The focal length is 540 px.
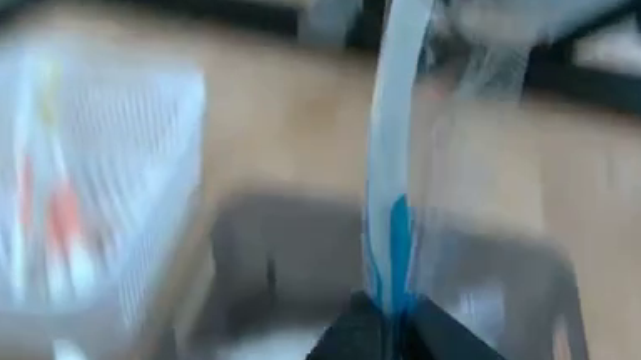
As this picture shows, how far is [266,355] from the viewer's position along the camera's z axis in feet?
0.84

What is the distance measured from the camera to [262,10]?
0.58m

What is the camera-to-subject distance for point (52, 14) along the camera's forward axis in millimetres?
569

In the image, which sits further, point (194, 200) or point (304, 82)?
point (304, 82)

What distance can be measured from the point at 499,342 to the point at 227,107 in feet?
0.99

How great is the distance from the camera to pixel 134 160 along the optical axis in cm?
41.4

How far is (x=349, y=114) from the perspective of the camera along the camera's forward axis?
488 mm

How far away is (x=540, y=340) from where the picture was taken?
0.28 m

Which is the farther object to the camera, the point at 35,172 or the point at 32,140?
the point at 32,140

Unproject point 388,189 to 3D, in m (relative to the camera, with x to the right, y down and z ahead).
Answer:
(0.012, 0.002, 0.092)

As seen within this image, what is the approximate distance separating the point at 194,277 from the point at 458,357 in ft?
0.71

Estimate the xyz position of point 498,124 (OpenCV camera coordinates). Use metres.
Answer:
(0.163, -0.051, 0.494)

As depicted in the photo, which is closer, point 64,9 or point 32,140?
point 32,140

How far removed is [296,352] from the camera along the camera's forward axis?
0.856 ft

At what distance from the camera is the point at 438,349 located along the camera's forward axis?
77 millimetres

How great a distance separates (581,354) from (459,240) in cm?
8.8

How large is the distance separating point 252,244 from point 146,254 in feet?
0.24
